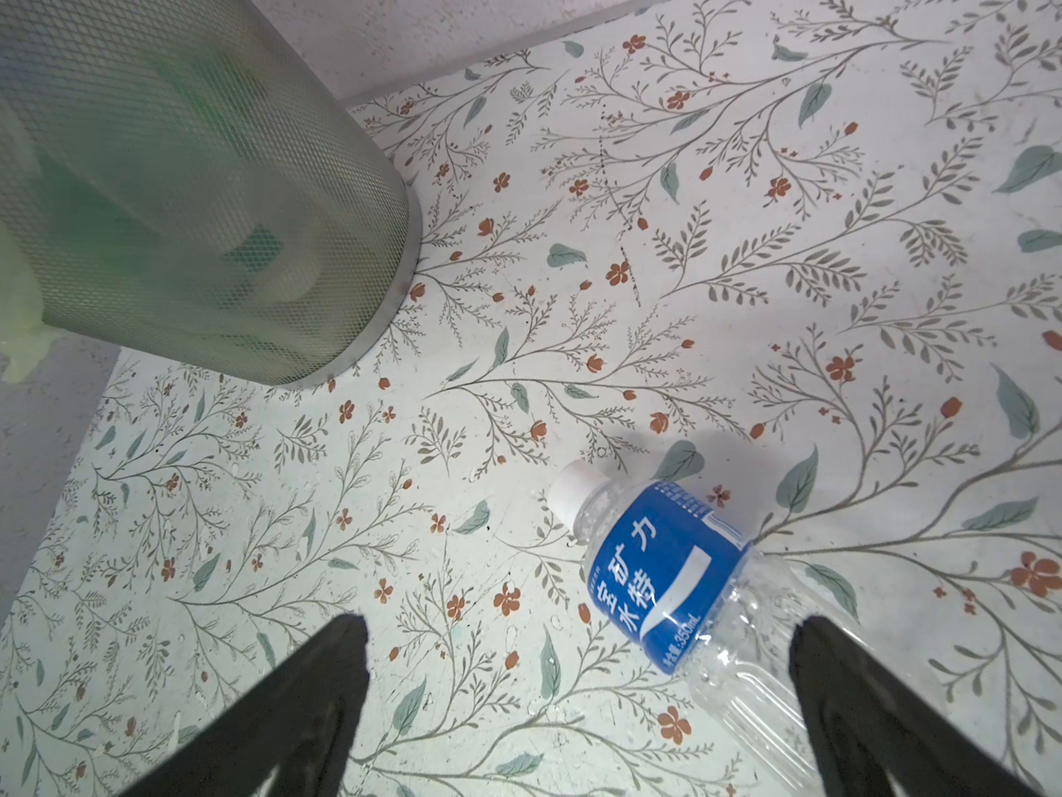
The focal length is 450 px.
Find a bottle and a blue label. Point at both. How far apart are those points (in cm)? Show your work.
Bottle: at (700, 599), depth ≈ 16.8 cm
Blue label: at (669, 557), depth ≈ 17.6 cm
Difference in the image plane ≈ 1.6 cm
Depth difference = 17.6 − 16.8 = 0.8 cm
Distance = √(difference in the image plane² + depth difference²) = √(1.6² + 0.8²) = 1.8 cm
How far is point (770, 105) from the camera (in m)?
0.295
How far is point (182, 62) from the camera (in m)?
0.227
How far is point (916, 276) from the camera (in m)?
0.232
